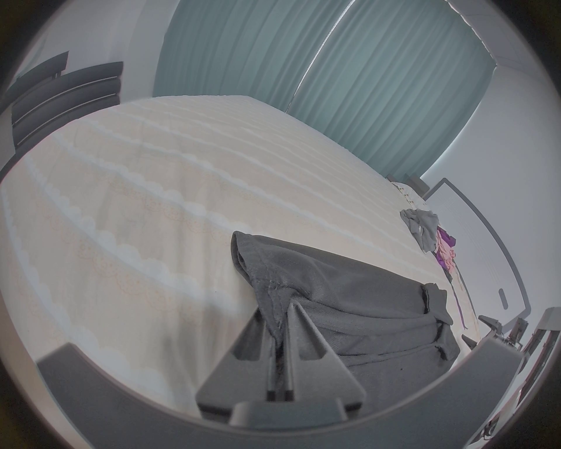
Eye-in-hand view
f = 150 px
- Which would the camera see as farther away: the spot at pixel (240,223) or the spot at pixel (305,105)?
- The spot at pixel (305,105).
- Which would the camera see as farther away: the spot at pixel (234,162) or the spot at pixel (297,188)?
- The spot at pixel (297,188).
- Which would the camera see as farther away: the spot at pixel (209,101) or the spot at pixel (267,86)?
- The spot at pixel (267,86).
- what is distance of the spot at pixel (355,103) to the camera
- About 1066 mm.
- For the log: distance between the spot at pixel (267,86) and the spot at pixel (305,105)?
- About 399 mm.
